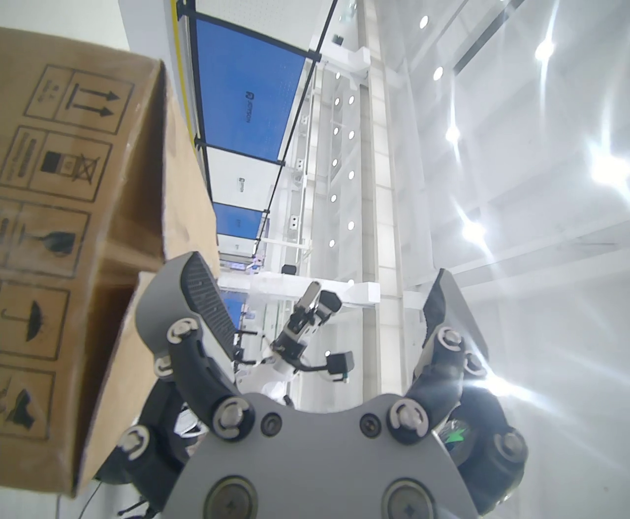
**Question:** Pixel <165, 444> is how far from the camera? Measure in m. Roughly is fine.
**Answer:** 0.07 m

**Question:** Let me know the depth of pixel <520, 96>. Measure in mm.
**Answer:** 3377 mm

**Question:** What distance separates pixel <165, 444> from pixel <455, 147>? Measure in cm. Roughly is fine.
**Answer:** 564 cm

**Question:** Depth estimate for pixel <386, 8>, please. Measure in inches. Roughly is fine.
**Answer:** 243 in

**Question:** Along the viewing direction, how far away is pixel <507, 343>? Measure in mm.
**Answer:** 3521 mm

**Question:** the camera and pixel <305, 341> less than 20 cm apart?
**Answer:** no

